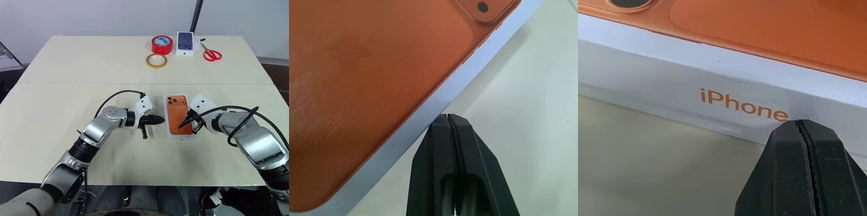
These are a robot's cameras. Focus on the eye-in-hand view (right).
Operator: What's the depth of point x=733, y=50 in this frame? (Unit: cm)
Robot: 9.5 cm.
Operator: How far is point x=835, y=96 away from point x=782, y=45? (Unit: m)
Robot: 0.023 m.
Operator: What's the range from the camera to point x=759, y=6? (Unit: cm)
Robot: 10.7 cm.
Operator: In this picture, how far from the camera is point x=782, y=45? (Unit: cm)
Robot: 9.6 cm.
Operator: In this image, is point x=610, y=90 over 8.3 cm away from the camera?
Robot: Yep.
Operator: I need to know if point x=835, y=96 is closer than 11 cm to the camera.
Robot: Yep.
